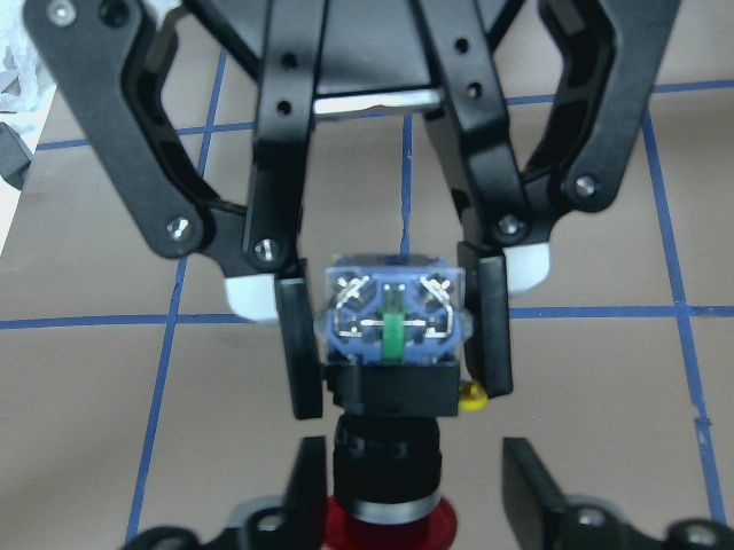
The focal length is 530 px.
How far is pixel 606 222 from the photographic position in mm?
500

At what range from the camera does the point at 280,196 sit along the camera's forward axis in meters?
0.123

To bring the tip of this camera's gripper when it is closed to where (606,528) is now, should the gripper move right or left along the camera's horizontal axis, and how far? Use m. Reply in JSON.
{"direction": "right", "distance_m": 0.035}

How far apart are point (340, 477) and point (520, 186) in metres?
0.087

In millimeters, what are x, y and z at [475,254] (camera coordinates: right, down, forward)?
(27, -6, 134)

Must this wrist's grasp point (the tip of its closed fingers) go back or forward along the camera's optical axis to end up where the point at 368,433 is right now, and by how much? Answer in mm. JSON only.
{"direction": "back", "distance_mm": 24}

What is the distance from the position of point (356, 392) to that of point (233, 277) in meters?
0.041

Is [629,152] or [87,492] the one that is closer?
[629,152]

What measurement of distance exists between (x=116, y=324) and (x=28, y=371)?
105mm

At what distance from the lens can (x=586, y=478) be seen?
422 millimetres

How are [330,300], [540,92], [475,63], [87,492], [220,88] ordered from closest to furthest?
[475,63] → [330,300] → [87,492] → [540,92] → [220,88]

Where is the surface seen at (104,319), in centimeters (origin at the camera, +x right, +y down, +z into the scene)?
(-28.0, 4.4, 56.3)

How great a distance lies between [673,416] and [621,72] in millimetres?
395

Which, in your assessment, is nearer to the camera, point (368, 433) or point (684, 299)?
point (368, 433)

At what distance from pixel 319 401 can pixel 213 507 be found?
390 mm

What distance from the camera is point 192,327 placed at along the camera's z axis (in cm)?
53.9

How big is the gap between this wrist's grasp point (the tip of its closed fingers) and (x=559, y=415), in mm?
323

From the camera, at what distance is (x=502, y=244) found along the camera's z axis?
0.430ft

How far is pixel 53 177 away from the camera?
2.139 ft

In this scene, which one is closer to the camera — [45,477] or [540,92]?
[45,477]

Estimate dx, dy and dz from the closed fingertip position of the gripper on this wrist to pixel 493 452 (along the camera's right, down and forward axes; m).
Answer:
(0.090, 0.088, 0.281)

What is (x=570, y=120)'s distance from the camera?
12.7 centimetres

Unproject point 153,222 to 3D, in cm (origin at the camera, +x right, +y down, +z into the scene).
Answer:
(-4.9, -1.2, 12.1)

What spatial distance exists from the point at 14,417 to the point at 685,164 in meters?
0.709

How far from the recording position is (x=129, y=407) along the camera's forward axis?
51.9cm

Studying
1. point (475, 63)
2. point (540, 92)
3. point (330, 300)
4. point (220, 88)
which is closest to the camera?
point (475, 63)

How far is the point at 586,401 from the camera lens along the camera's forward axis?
44.3cm
